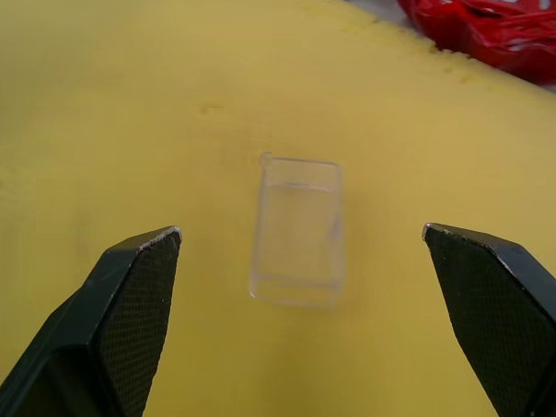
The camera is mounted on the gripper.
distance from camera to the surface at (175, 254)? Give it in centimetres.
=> It's about 9.8 cm away.
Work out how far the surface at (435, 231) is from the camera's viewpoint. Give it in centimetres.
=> 9.9 cm from the camera.
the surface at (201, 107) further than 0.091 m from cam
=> yes
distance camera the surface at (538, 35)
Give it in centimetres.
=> The surface at (538, 35) sits about 25.9 cm away.
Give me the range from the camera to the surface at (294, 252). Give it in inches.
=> Roughly 6.1 in from the viewpoint.
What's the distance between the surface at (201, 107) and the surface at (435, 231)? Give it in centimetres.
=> Around 16.0 cm.
